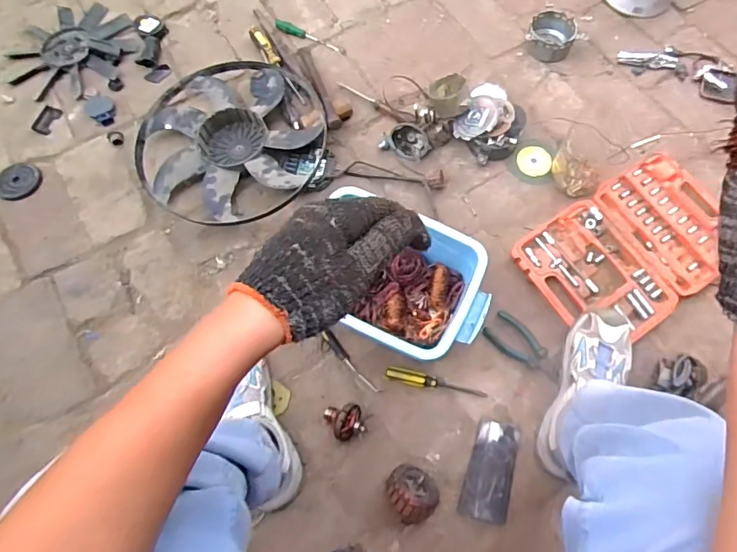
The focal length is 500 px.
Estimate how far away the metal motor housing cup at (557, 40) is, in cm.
111.0
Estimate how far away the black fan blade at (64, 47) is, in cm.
108.4
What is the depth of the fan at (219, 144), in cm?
98.0
